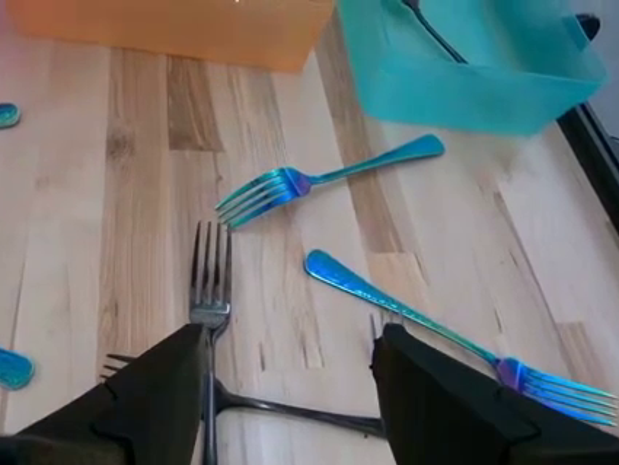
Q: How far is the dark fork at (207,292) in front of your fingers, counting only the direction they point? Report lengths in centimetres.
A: 16.9
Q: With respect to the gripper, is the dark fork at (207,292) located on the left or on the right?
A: left
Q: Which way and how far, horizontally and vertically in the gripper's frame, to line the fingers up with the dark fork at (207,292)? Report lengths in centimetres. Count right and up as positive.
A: -3.3, -6.2
